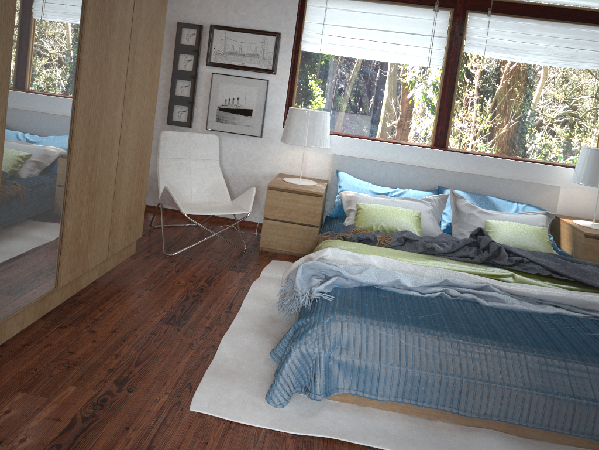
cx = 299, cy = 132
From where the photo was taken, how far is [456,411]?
1975mm

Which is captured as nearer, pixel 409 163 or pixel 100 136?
pixel 100 136

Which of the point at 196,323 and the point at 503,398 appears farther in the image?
the point at 196,323

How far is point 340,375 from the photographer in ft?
6.65

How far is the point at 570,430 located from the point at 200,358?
151 cm

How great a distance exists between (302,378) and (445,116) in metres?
2.89

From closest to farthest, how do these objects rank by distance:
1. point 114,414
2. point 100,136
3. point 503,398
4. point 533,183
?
point 114,414, point 503,398, point 100,136, point 533,183

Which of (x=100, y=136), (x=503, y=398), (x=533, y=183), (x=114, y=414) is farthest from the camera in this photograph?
(x=533, y=183)

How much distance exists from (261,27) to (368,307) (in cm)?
277

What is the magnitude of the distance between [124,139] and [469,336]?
1919 mm

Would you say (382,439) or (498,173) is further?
(498,173)

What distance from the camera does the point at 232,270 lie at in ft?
11.1

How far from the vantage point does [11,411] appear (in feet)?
5.82

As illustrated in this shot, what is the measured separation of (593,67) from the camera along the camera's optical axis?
13.9 ft

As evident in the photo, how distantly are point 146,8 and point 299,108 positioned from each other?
1.69 metres

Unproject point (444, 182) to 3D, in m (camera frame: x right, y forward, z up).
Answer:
(1.22, 4.28, -0.42)

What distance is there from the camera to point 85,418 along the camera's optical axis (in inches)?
70.2

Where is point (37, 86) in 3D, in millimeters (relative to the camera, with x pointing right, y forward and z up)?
(-992, 1934, 173)

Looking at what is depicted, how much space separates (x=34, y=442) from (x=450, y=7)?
13.2 feet

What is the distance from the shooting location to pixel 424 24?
4.36 meters

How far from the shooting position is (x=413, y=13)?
4.36m

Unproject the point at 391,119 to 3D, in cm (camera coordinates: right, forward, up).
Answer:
(80, 447, 11)

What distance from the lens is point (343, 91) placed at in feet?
14.8
